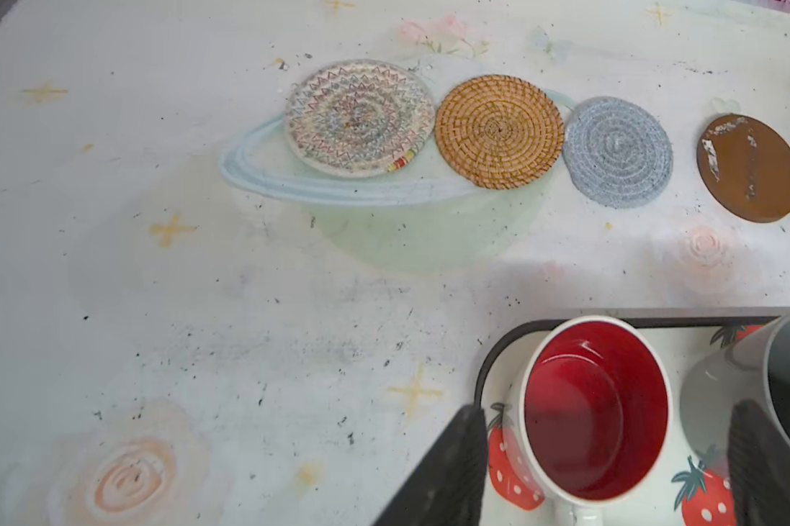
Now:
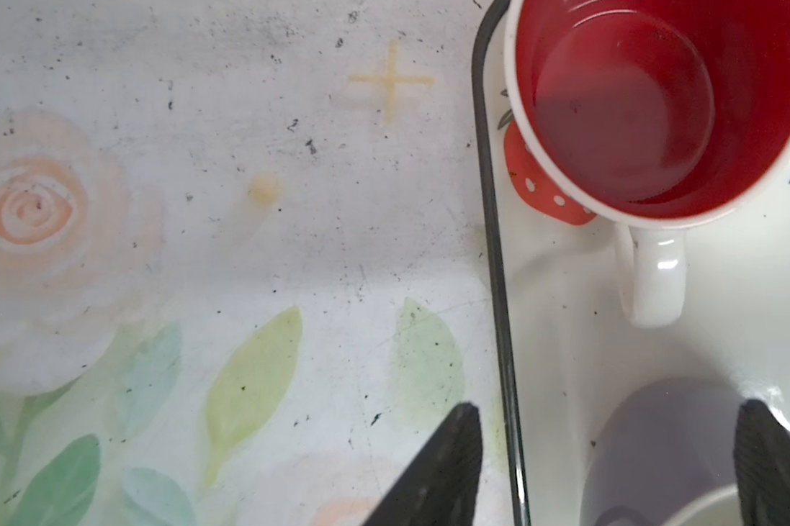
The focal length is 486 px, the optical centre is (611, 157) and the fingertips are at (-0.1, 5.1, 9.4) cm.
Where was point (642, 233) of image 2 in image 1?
[579, 509]
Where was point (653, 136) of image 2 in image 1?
[586, 445]
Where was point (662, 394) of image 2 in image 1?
out of view
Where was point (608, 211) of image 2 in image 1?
[565, 496]
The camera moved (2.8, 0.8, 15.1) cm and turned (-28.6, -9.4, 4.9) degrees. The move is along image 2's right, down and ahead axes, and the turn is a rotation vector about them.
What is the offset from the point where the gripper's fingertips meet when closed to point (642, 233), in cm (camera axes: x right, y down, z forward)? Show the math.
Same point in image 1: (579, 509)
Lens distortion: small, but non-square pixels can throw off triangulation
Depth by eye ≈ 14.5 cm
Right of the camera ≈ 0.9 cm
Down from the camera ≈ 2.1 cm
From the fingertips = (right, down, depth) − fingertips = (0.9, 2.1, 14.5) − (-0.1, 5.1, 9.4) = (1.0, -3.0, 5.1) cm
If I closed now, would that point be between the fingertips? no
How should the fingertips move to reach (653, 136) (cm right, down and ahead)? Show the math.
Same point in image 1: (586, 445)
Lens distortion: small, but non-square pixels can throw off triangulation
Depth by eye ≈ 20.2 cm
Right of the camera = (x − centre x) × depth / focal length = (653 − 611) × 20.2 / 486 = 1.7 cm
Down from the camera = (y − centre y) × depth / focal length = (136 − 157) × 20.2 / 486 = -0.9 cm
From the fingertips = (right, down, depth) − fingertips = (1.7, -0.9, 20.2) − (-0.1, 5.1, 9.4) = (1.8, -6.0, 10.8) cm
If I closed now, would that point be between the fingertips? no
